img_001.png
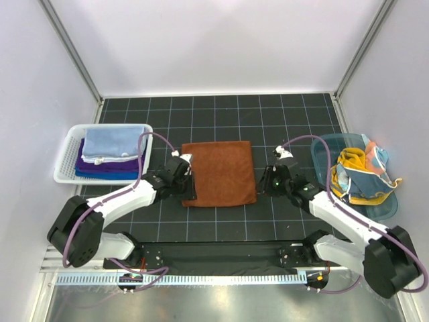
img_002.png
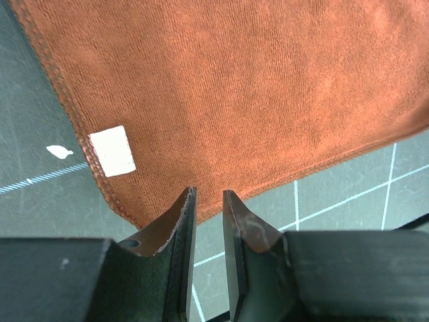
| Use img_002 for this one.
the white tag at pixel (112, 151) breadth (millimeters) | 18 |
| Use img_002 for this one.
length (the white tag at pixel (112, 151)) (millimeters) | 26 |
